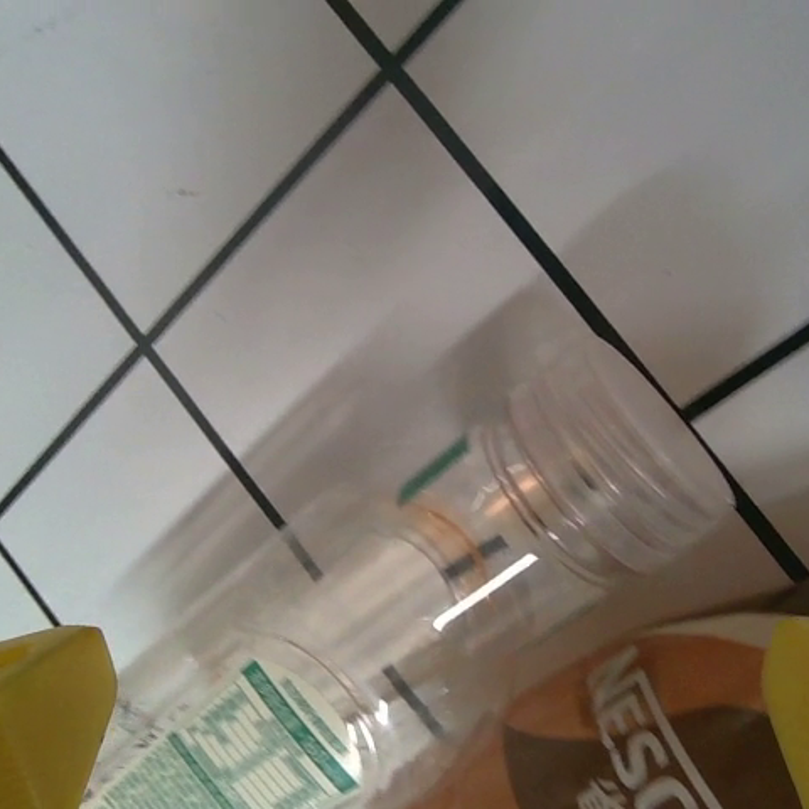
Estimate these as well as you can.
State whether the brown-label bottle at <675, 727> appears left or right of the gripper.
=> Right.
Along the direction of approach, how far does the brown-label bottle at <675, 727> lie ahead of the tips?
=> 0.5 centimetres.
From the gripper's perspective, how far above or below its aim is the brown-label bottle at <675, 727>?
=> 2.1 centimetres down.
